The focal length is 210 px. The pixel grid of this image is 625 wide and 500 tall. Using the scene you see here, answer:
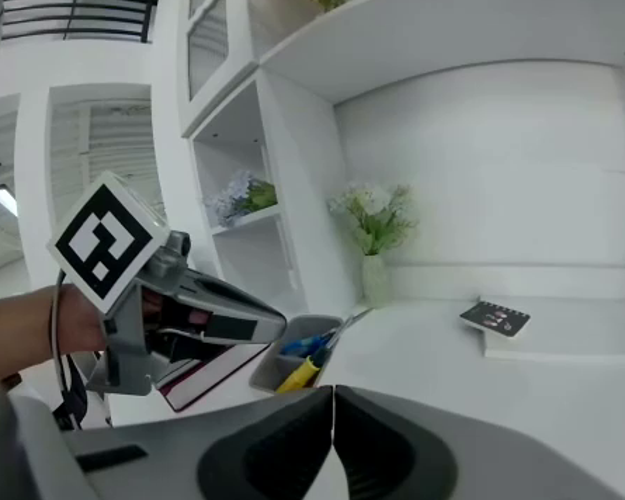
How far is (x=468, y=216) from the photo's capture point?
15.05 inches

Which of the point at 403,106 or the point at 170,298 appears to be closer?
the point at 170,298

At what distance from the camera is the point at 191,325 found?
14.5 cm

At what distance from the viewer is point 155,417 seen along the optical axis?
0.791 feet

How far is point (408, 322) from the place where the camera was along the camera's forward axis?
1.226 ft

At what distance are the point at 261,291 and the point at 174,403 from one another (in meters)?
0.400

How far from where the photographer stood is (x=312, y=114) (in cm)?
42.7

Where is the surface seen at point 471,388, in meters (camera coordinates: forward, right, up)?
(0.183, 0.194, -0.165)

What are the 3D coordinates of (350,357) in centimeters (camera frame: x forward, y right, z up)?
(31.5, 6.1, -17.6)

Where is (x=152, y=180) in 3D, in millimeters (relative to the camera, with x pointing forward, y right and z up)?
(3413, -2887, 1330)

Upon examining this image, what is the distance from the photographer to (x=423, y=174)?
42.3 cm

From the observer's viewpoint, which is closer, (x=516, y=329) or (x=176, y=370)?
(x=516, y=329)

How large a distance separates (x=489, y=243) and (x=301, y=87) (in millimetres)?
506

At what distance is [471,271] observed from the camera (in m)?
0.381

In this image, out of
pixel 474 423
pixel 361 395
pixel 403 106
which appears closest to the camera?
pixel 474 423

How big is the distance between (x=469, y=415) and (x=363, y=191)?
13.61 inches

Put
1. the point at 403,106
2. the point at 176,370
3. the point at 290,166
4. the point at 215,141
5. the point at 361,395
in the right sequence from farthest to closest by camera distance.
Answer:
the point at 215,141
the point at 403,106
the point at 290,166
the point at 176,370
the point at 361,395

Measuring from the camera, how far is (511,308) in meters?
0.290

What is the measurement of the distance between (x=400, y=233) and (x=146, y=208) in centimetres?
41.1

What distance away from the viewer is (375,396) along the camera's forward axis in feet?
0.265

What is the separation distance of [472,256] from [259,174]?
24.23 inches

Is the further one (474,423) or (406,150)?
(406,150)

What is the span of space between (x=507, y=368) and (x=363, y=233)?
0.330m
